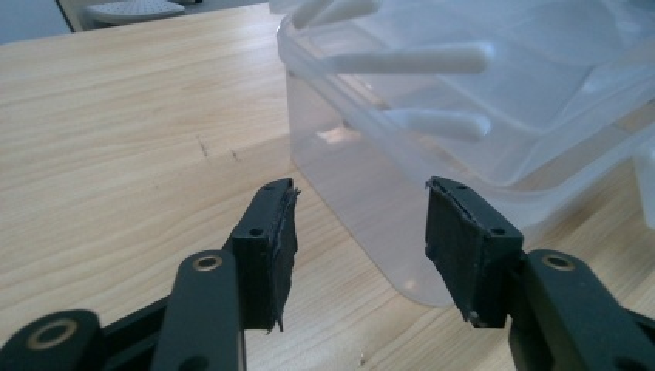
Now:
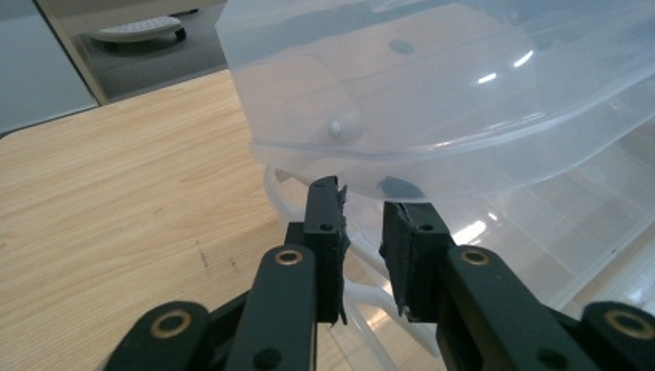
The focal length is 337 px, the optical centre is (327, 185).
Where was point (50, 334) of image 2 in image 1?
[37, 202]
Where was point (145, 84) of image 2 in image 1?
hidden
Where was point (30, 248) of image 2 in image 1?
[20, 132]
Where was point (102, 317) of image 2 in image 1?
[93, 191]
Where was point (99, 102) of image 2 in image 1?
hidden
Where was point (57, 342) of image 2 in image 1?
[44, 209]
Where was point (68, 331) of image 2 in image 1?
[56, 201]
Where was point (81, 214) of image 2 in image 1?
[77, 108]
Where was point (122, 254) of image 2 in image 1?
[118, 142]
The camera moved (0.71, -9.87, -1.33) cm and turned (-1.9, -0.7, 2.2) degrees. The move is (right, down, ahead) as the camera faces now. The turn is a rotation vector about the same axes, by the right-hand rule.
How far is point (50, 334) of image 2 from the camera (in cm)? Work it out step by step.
Match in image 1: (37, 202)
Lens distortion: small
Without the rotation = (37, 202) rotated by (1.9, 0.7, -2.2) degrees = (45, 202)
Disparity in y = 202 - 334 = -132 px
Pixels from centre = 202 - 185 = 17 px
Depth = (focal length · move down - pixels from centre · move ahead) / disparity = (337 · (-9.87) - 17 · (-1.33)) / (-132) = (-3326.19 - (-22.61)) / (-132) = -3303.58 / (-132) = 25.0 cm
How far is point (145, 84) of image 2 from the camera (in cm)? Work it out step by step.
Match in image 1: hidden, so can't triangulate
Depth by eye ≈ 146.9 cm
